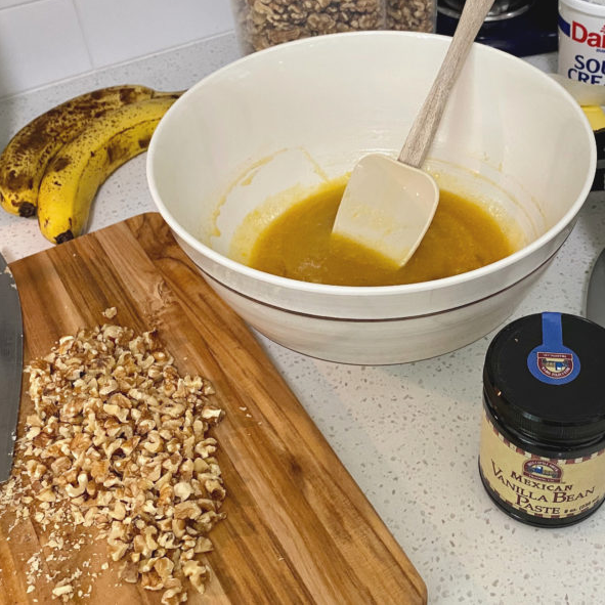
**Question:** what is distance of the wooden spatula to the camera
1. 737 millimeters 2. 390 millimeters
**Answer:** 1. 737 millimeters

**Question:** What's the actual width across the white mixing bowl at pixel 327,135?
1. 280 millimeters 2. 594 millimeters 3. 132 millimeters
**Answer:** 1. 280 millimeters

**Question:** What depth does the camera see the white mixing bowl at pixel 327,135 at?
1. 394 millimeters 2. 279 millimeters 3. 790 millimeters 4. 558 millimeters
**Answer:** 3. 790 millimeters

